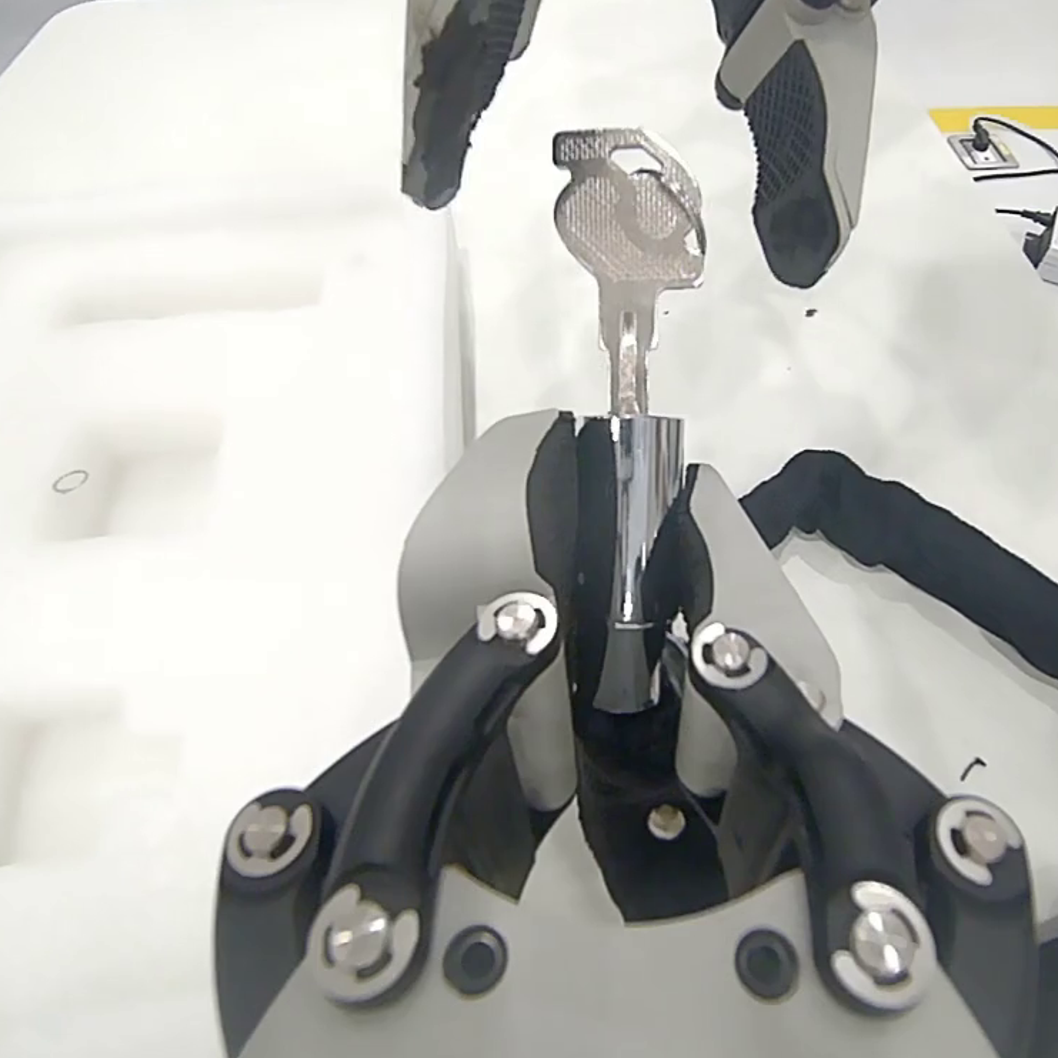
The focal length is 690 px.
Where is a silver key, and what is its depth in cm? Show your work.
Location: (631, 230)
Opposite edges: (625, 128), (638, 415)
Span in the image = sqrt((638 - 625)^2 + (415 - 128)^2) = 287 px
Physical span ≈ 4.7 cm
Depth = focal length * physical span / span in the image = 690 * 4.7 / 287 = 11.3 cm
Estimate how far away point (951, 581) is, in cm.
22.5
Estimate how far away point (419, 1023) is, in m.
0.054
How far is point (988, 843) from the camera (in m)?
0.069
